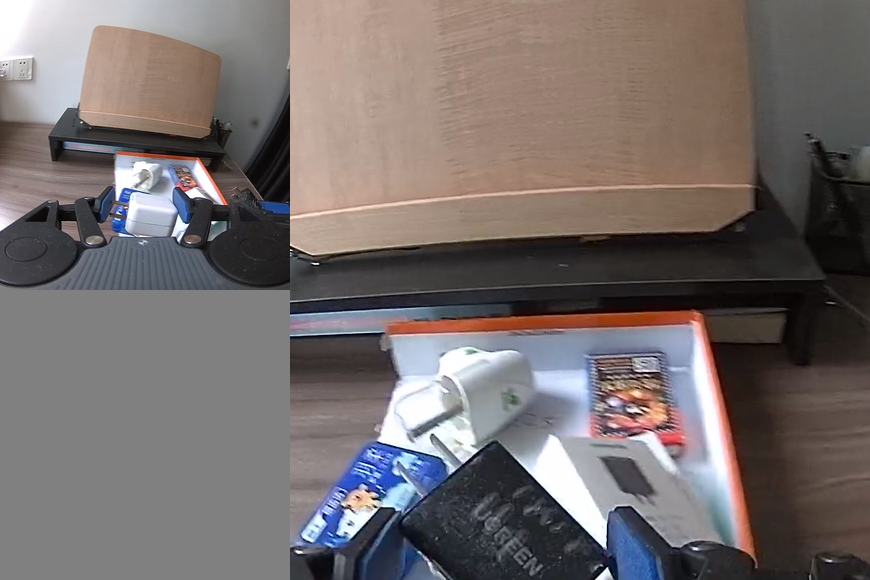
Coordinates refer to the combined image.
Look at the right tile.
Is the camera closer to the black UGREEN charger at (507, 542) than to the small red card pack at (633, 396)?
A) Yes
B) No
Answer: A) Yes
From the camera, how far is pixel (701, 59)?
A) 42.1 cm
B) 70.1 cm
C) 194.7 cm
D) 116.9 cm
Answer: A) 42.1 cm
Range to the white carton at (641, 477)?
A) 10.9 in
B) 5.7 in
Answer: A) 10.9 in
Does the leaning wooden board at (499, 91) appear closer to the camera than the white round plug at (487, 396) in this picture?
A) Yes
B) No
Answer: B) No
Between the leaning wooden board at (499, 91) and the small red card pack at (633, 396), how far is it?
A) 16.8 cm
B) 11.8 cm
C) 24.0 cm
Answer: C) 24.0 cm
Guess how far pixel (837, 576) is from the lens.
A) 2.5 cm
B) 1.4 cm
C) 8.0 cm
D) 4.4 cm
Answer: C) 8.0 cm
